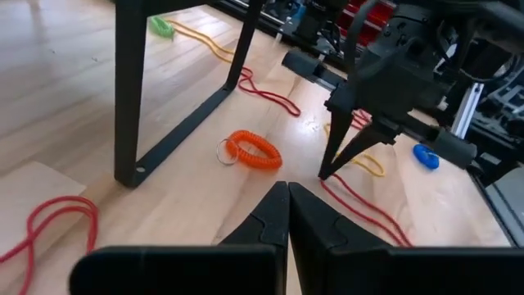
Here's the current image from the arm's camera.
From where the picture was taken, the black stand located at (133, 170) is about 7 inches away.
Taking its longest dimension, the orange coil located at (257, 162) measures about 2 inches.
